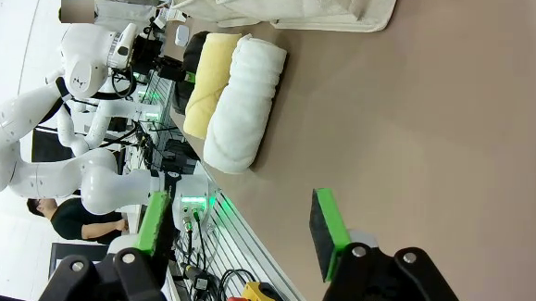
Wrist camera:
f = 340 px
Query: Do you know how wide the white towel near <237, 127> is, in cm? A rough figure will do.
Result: 8
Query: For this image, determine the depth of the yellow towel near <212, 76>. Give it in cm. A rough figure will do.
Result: 65
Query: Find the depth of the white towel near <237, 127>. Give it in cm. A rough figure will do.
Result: 49
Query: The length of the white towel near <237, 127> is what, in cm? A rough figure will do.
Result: 20
